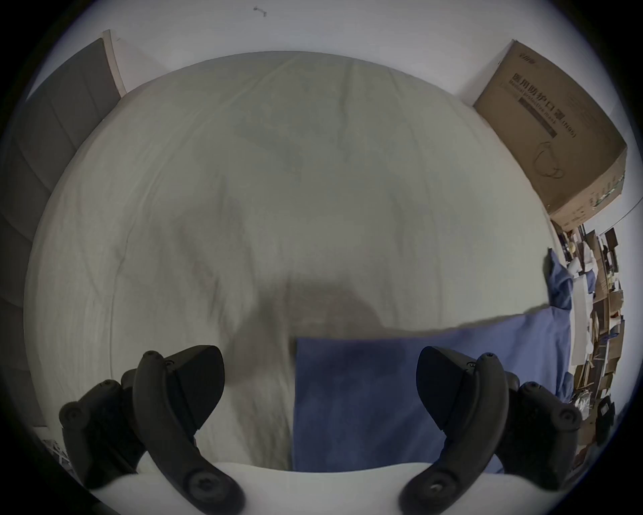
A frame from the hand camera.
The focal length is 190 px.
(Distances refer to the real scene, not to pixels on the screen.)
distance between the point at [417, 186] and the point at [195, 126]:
27.3 centimeters
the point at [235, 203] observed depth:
13.7 centimeters
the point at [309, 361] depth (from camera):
10.6 centimeters
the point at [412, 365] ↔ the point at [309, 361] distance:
7.4 centimeters
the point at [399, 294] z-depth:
13.0 centimeters
